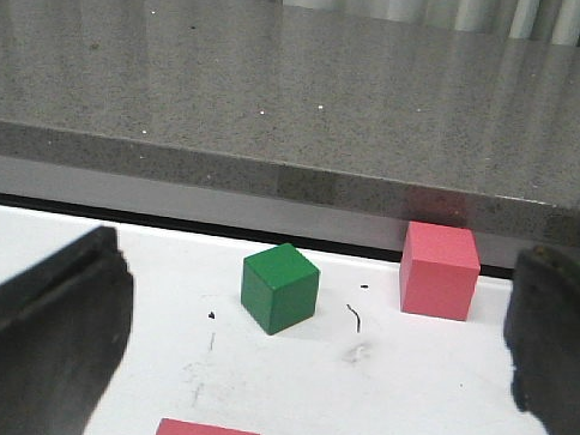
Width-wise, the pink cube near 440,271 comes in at 7.0 centimetres.
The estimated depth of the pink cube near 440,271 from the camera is 51.0 centimetres.
